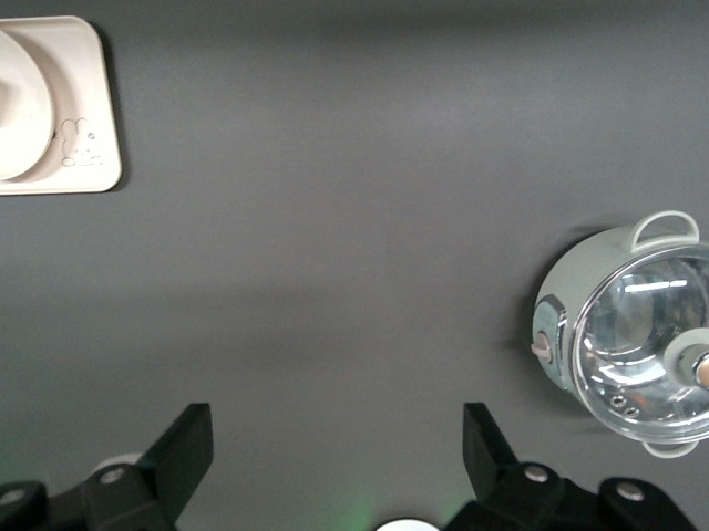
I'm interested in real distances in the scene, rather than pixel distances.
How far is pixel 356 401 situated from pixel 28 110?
618 mm

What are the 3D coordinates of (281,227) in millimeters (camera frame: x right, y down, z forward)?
(-105, -56, 601)

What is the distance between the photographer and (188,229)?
60.8cm

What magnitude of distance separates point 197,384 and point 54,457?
291 mm

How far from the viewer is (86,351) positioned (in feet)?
2.16

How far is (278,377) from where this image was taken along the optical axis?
65.6 centimetres

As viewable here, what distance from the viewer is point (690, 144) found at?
0.55m

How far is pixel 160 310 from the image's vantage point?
0.64 meters

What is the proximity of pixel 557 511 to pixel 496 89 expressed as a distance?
0.55m

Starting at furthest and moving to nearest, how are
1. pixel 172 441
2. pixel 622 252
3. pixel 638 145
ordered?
pixel 638 145 > pixel 622 252 > pixel 172 441

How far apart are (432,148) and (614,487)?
51.6 cm

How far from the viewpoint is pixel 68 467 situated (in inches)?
27.93

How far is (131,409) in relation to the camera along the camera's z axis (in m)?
0.68

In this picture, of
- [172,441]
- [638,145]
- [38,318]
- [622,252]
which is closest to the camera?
[172,441]

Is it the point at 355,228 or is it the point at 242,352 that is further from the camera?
the point at 242,352

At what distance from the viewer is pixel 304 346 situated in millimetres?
642

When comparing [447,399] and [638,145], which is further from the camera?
[447,399]

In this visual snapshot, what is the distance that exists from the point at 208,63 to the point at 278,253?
26.6cm

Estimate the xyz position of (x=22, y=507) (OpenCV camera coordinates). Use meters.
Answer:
(-0.074, 0.053, 0.095)

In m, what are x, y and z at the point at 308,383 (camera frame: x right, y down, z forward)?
(-0.075, 0.178, 0.656)

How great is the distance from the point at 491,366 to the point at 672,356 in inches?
9.21

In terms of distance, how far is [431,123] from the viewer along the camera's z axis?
56.0cm

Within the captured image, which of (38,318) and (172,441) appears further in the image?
(38,318)
